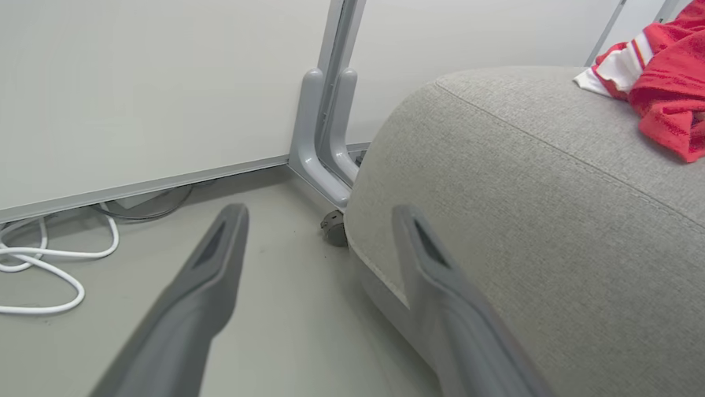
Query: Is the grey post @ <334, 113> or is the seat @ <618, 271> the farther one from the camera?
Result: Looks like the grey post.
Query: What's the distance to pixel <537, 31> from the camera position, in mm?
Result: Around 997 millimeters.
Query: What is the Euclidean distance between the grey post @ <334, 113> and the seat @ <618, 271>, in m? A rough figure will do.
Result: 0.52 meters
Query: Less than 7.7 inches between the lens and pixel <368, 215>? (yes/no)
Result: No
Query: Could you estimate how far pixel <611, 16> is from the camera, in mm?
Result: Looks like 1221 millimeters.
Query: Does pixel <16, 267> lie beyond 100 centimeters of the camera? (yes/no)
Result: No
